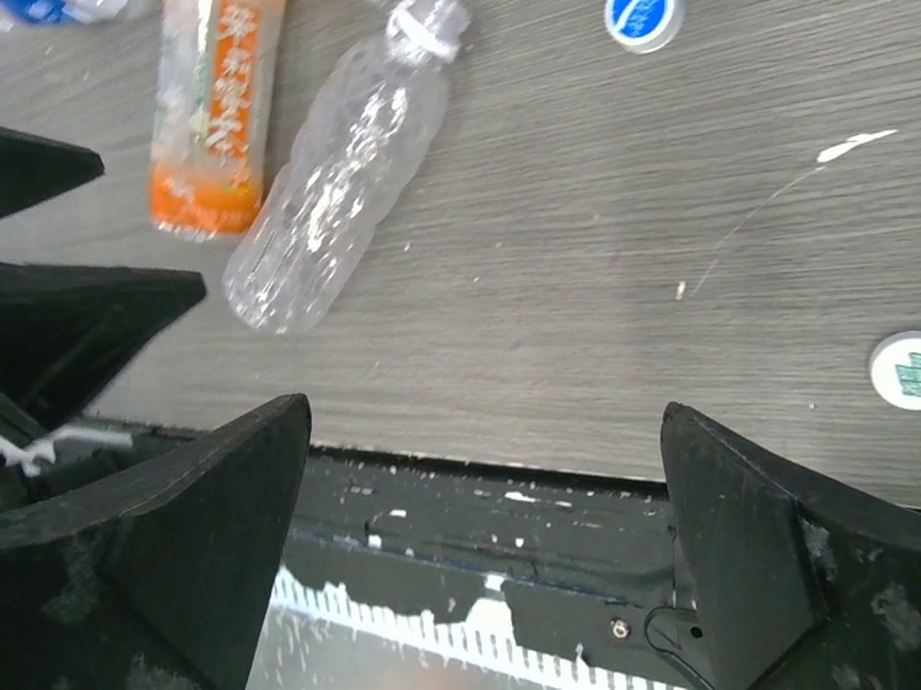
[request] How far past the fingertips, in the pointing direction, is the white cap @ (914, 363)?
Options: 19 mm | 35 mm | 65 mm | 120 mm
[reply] 65 mm
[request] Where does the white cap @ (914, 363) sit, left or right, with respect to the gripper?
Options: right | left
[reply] right
